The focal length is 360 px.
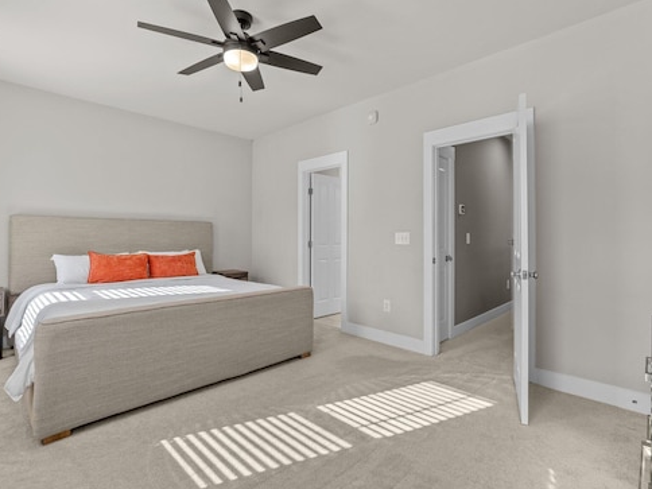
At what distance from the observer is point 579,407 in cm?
243

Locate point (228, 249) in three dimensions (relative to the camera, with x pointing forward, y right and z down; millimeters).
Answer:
(5390, -1470, 77)

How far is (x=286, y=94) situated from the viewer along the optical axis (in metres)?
3.83

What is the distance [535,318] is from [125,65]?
4090mm

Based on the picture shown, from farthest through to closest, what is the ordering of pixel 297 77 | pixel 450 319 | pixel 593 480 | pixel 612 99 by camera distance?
pixel 450 319
pixel 297 77
pixel 612 99
pixel 593 480

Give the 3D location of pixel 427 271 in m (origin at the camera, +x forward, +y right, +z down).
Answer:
(3.46, 0.98, 0.26)

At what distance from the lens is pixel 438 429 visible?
2.14m

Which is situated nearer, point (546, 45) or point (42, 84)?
point (546, 45)

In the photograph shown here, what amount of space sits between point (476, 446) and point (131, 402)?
2.07 metres

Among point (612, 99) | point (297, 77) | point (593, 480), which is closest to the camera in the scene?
point (593, 480)

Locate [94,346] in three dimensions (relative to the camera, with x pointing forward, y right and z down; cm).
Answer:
(211, -136, 60)

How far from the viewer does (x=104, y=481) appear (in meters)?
1.68

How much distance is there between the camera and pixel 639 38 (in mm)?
2367

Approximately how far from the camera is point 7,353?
349 centimetres

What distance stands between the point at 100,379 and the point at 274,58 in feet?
7.68

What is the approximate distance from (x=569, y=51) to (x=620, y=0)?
0.37 meters

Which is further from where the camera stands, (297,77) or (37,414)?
(297,77)

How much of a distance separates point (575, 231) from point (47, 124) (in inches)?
200

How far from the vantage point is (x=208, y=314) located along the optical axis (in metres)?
2.62

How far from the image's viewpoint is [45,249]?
12.2 feet

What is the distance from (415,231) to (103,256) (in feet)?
10.7

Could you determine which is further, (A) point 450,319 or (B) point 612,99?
(A) point 450,319

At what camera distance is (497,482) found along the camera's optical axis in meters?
1.69
